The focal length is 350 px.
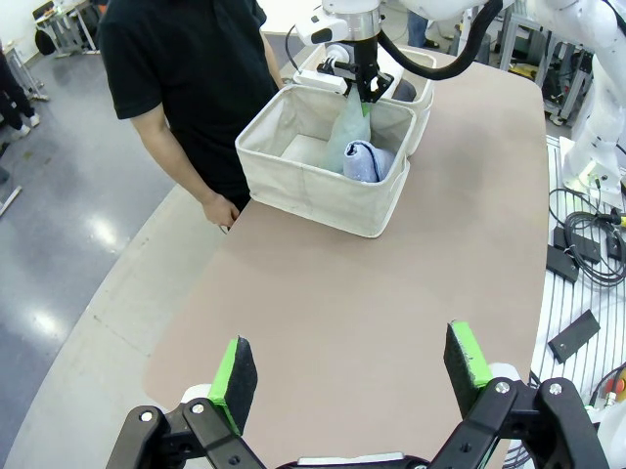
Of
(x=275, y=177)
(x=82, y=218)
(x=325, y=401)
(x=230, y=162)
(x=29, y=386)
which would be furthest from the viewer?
(x=82, y=218)

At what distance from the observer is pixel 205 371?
1.716ft

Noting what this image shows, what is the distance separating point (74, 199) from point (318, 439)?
2.318m

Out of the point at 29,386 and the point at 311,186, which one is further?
the point at 29,386

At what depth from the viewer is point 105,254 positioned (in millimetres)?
1750

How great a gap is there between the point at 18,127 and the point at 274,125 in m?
3.465

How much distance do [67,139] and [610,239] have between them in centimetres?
346.9

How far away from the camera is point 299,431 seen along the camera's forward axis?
46.6cm

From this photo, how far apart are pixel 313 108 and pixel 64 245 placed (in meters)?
1.911

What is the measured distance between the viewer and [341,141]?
62.2 cm

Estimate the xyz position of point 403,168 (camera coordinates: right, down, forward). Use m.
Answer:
(0.177, -0.134, 0.659)

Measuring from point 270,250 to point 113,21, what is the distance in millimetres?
538

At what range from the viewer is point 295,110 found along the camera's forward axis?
2.441 ft

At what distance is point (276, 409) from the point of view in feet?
1.592

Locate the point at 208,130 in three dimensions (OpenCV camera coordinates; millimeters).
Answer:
(-239, -250, 775)

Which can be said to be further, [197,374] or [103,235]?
[103,235]

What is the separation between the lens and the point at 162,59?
602 millimetres

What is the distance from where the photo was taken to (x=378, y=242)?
2.060 feet

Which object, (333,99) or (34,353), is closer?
(333,99)

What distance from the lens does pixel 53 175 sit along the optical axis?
2.202 meters

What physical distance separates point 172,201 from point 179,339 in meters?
1.503

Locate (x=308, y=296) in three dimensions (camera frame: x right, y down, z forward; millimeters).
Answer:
(-5, 97, 583)

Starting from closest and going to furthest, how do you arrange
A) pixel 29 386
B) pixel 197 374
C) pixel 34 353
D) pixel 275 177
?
pixel 197 374 → pixel 275 177 → pixel 29 386 → pixel 34 353
